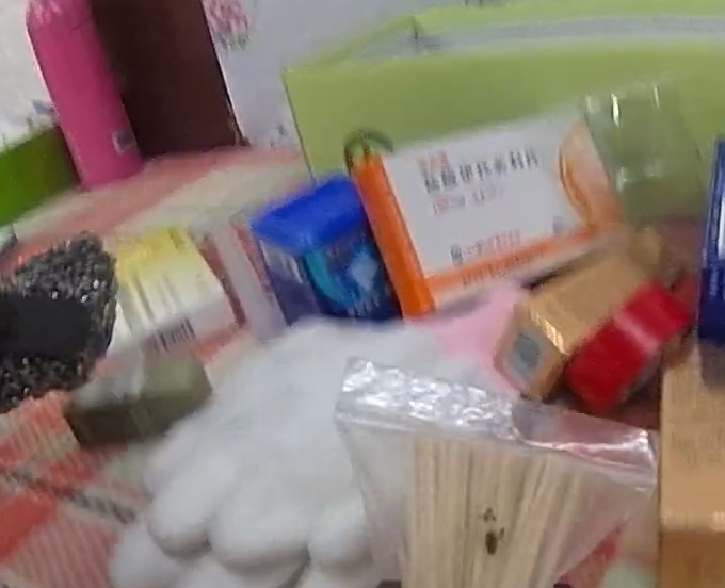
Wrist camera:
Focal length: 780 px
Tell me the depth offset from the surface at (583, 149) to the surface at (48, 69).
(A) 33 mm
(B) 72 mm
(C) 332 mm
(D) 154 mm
(C)
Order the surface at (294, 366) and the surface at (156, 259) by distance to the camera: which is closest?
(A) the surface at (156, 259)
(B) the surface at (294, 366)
(B)
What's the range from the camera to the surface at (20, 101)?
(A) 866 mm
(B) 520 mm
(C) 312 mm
(A)
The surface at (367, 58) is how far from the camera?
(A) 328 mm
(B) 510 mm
(B)
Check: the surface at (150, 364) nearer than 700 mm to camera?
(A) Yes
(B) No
(A)
